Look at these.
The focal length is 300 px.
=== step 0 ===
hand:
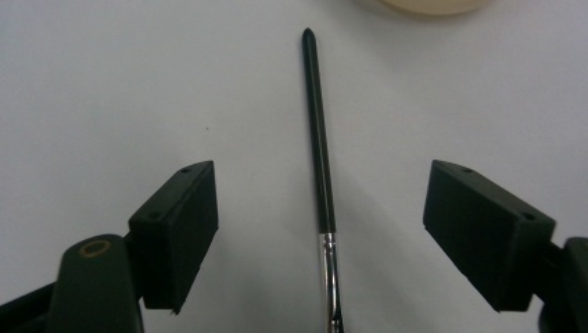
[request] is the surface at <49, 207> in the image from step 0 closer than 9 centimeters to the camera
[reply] no
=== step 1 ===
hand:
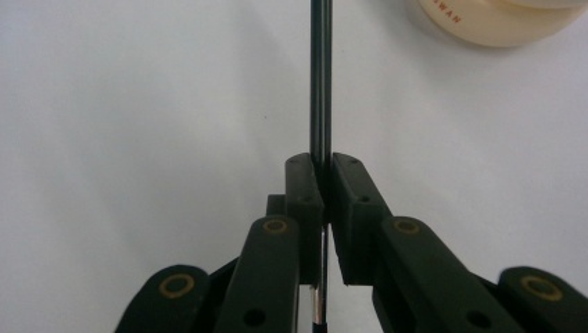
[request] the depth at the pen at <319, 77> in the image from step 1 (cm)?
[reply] 8.9 centimeters
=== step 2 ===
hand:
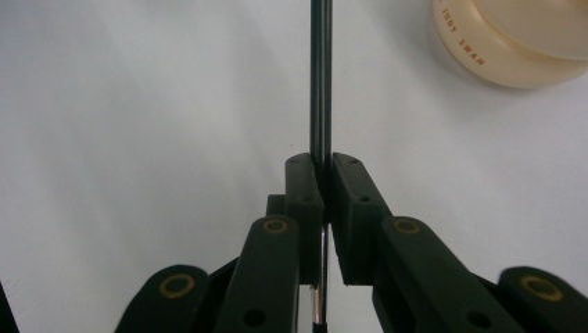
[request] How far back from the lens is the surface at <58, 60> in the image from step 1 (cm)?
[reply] 17.0 centimeters
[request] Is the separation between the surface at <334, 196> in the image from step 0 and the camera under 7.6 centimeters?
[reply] no
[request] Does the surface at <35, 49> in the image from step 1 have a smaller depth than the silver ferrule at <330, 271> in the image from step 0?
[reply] no
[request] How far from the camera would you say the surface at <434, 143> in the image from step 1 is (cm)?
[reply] 16.8 centimeters
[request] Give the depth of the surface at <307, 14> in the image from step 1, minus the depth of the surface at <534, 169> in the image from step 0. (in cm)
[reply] 3.4 centimeters
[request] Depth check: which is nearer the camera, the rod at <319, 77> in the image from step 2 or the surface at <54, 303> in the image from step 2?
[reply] the rod at <319, 77> in the image from step 2
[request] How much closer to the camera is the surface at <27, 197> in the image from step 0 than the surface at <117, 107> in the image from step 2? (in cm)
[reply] 3.6 centimeters
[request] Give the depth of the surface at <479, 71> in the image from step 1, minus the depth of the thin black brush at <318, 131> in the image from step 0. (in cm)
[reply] 3.0 centimeters
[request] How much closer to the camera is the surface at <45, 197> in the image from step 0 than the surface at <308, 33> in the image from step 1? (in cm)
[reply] 3.6 centimeters
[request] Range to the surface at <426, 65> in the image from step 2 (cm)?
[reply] 18.4 centimeters
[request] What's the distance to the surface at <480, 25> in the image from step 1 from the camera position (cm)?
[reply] 15.3 centimeters
